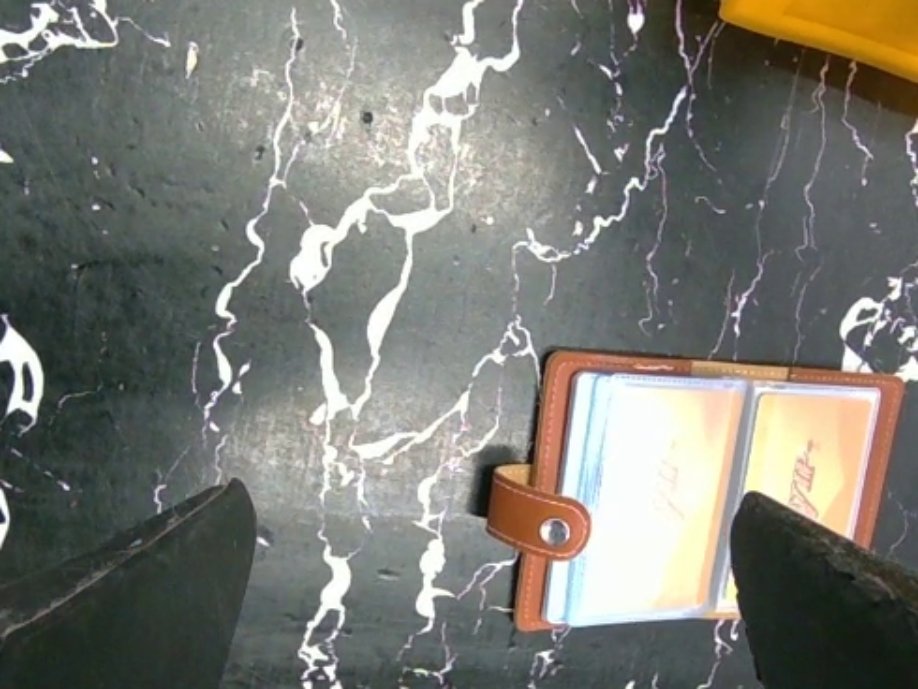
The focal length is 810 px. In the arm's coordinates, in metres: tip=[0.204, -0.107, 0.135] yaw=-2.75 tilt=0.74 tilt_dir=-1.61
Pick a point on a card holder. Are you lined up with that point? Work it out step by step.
Card holder: pixel (538, 517)
Spot straight below the gripper: (357, 385)
Gap right in the image ≈ 0.051 m
Gap up in the image ≈ -0.042 m
Image right, in the arm's axes = (cos(yaw), sin(yaw)) = (cos(-2.75), sin(-2.75)) = (-0.924, -0.382)
Image up, in the arm's axes = (-sin(yaw), cos(yaw)) = (0.382, -0.924)
Move = gap right × image right + gap up × image up = 0.051 × (-0.924, -0.382) + (-0.042) × (0.382, -0.924) = (-0.063, 0.019) m
New position = tip + move = (0.204, -0.107) + (-0.063, 0.019) = (0.141, -0.088) m
Length of the move = √((-0.063)² + 0.019²) = 0.066 m
Lined up (within 0.02 m)? 0.066 ≥ 0.02, so no
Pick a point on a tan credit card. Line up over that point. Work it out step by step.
Tan credit card: pixel (814, 424)
Spot straight below the gripper: (357, 385)
Gap right in the image ≈ 0.176 m
Gap up in the image ≈ -0.025 m
Image right, in the arm's axes = (cos(yaw), sin(yaw)) = (cos(-2.75), sin(-2.75)) = (-0.924, -0.382)
Image up, in the arm's axes = (-sin(yaw), cos(yaw)) = (0.382, -0.924)
Move = gap right × image right + gap up × image up = 0.176 × (-0.924, -0.382) + (-0.025) × (0.382, -0.924) = (-0.172, -0.044) m
New position = tip + move = (0.204, -0.107) + (-0.172, -0.044) = (0.032, -0.151) m
Length of the move = √((-0.172)² + (-0.044)²) = 0.178 m
Lined up before the move (within 0.02 m)? 0.178 ≥ 0.02, so no
